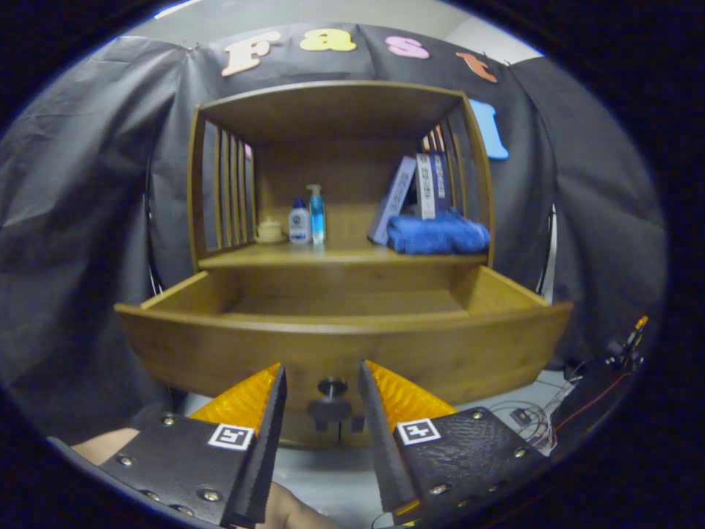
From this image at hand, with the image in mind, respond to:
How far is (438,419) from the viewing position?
0.068 meters

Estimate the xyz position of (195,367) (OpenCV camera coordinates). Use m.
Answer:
(-0.144, 0.111, 0.171)

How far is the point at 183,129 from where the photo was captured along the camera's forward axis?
568 millimetres

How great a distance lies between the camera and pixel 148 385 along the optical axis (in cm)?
46.7

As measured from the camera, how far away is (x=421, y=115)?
47.3 centimetres

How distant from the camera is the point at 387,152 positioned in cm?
69.0

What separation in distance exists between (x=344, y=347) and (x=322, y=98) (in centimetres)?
52.9

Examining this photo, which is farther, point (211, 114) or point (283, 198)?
point (283, 198)

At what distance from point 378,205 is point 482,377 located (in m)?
0.640

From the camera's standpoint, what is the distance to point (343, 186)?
0.712m

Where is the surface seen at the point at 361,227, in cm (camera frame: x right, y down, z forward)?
(3.0, -13.2, 74.2)

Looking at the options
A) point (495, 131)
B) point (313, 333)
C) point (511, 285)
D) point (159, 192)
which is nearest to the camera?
point (313, 333)

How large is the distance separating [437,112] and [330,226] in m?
0.503

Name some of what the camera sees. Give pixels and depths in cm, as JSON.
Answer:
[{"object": "folded towel", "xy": [438, 234], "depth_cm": 38.4}, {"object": "countertop", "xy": [286, 256], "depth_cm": 42.4}, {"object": "drawer", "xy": [345, 345], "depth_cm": 16.0}, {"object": "desk", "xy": [330, 257], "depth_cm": 40.7}, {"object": "small jar", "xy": [270, 230], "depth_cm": 62.8}]

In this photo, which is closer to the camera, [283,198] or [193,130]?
[193,130]

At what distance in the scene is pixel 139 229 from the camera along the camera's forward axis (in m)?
0.548

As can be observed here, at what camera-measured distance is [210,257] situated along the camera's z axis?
0.424 meters

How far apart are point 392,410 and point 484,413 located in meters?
0.041
